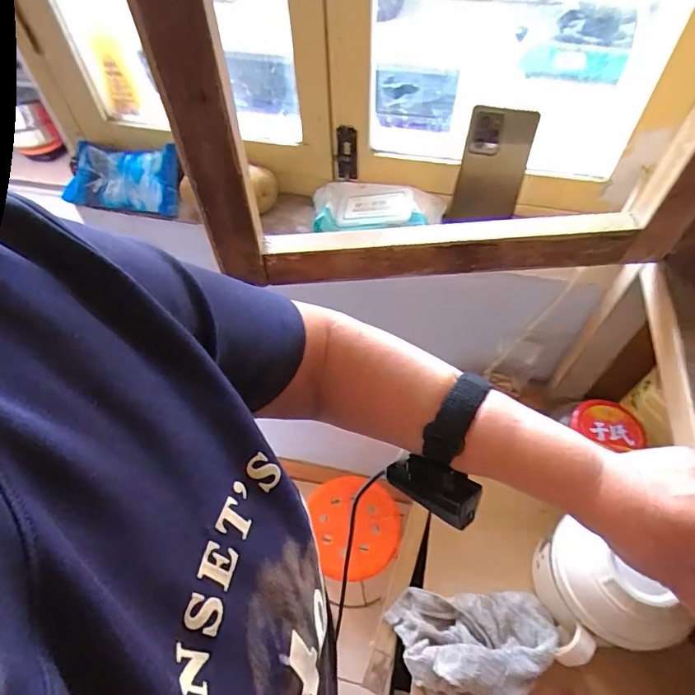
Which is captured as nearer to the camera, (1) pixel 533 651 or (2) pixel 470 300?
(1) pixel 533 651

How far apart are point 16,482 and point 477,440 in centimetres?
25.1

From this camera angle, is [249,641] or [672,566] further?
[672,566]

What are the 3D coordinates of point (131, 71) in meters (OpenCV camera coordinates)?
(-0.291, -0.372, 0.623)

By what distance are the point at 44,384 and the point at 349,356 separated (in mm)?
193

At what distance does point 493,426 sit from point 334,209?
381 mm

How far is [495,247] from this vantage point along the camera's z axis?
41.4 cm

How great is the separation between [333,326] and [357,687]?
1073 millimetres

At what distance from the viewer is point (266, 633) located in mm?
222

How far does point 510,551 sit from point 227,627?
1.671 ft

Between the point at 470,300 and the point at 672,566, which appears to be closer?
the point at 672,566

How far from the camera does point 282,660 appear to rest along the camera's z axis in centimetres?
22.5

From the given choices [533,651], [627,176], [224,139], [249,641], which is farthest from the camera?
[627,176]

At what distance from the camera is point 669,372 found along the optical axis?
41.7cm

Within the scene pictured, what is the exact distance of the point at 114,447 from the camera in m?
0.191

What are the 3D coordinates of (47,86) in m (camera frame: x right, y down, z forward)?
(-0.401, -0.348, 0.617)

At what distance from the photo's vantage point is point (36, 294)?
0.636 ft

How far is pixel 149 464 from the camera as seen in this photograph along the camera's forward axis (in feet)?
0.656

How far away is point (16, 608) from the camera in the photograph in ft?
0.476

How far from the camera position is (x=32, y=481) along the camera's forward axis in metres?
0.161

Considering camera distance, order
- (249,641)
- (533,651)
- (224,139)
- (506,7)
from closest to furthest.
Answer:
(249,641)
(224,139)
(533,651)
(506,7)

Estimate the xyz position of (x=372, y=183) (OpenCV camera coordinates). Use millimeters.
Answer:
(33, -217, 610)

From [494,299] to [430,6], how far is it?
1304 millimetres
